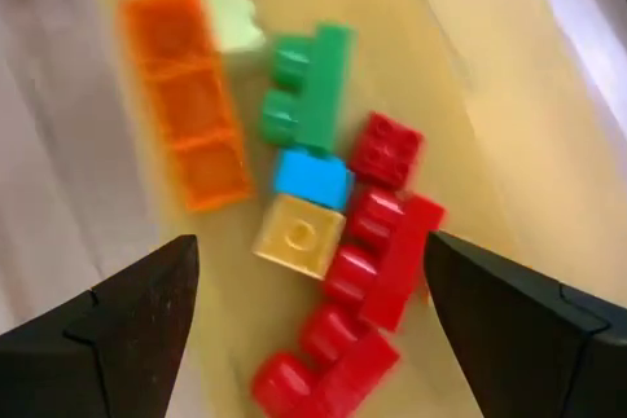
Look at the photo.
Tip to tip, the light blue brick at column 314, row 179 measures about 36 mm.
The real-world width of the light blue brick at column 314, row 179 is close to 20 mm.
